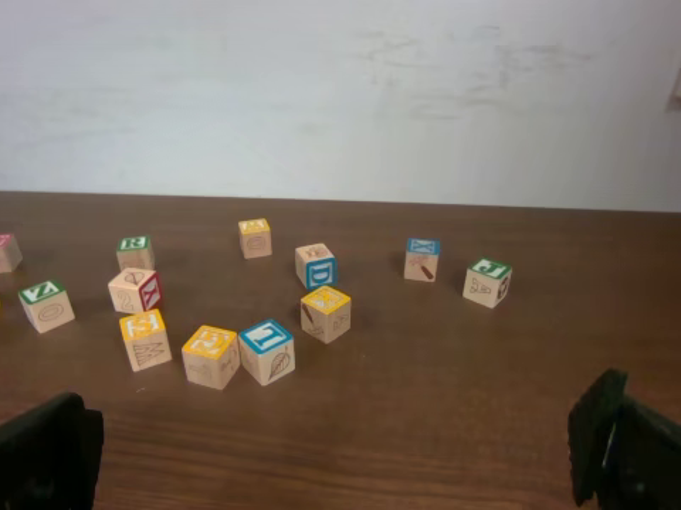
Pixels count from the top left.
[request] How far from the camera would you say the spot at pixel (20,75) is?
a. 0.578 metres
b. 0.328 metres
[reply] a. 0.578 metres
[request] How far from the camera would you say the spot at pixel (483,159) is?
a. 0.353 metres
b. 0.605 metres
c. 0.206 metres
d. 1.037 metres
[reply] b. 0.605 metres
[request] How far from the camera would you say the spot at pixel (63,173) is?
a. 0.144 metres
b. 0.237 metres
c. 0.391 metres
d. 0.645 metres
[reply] d. 0.645 metres
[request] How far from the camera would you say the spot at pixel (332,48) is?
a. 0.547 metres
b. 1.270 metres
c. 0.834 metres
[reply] a. 0.547 metres
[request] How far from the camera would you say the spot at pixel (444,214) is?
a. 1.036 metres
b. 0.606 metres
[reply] b. 0.606 metres
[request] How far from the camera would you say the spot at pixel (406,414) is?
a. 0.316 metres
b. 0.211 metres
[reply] a. 0.316 metres
